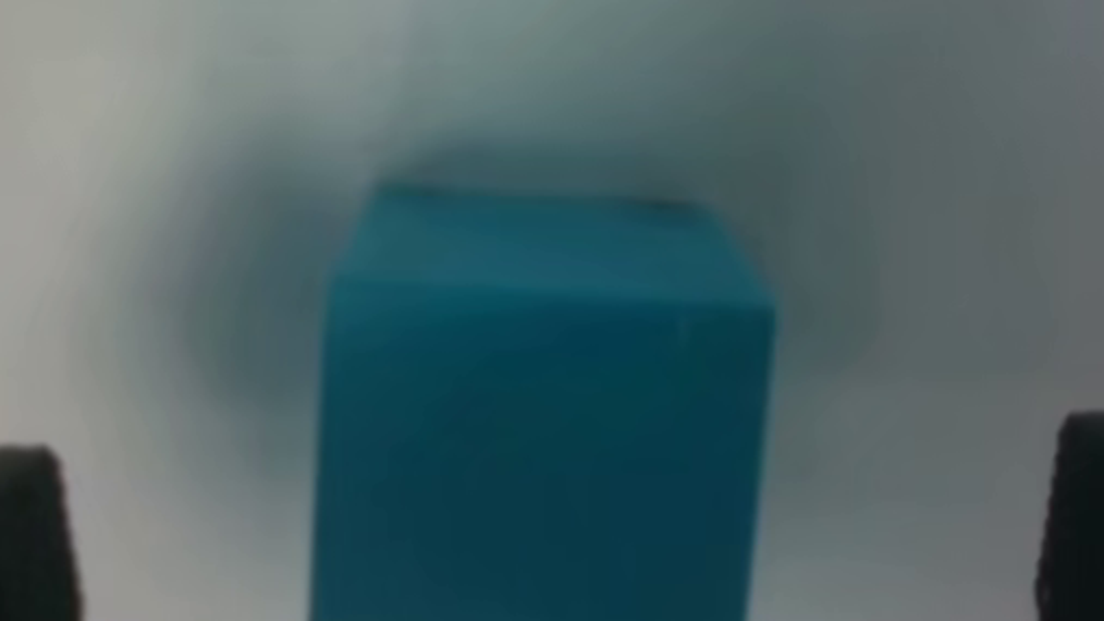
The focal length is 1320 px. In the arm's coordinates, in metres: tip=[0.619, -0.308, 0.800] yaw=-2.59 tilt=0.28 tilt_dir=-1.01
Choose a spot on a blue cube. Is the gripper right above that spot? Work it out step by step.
Blue cube: pixel (538, 447)
Going straight down, the gripper lands at: (528, 493)
Offset right in the image: about 0.000 m
Offset up in the image: about 0.006 m
Image right, in the arm's axes = (cos(yaw), sin(yaw)) = (cos(-2.59), sin(-2.59)) = (-0.852, -0.524)
Image up, in the arm's axes = (-sin(yaw), cos(yaw)) = (0.524, -0.852)
Move = offset right * image right + offset up * image up = 0.000 * (-0.852, -0.524) + 0.006 * (0.524, -0.852) = (0.003, -0.005) m
Target = tip + move = (0.619, -0.308) + (0.003, -0.005) = (0.622, -0.313) m
Distance to move = sqrt(0.003^2 + (-0.005)^2) = 0.006 m
Lined up (within 0.02 m)? 0.006 < 0.02, so yes
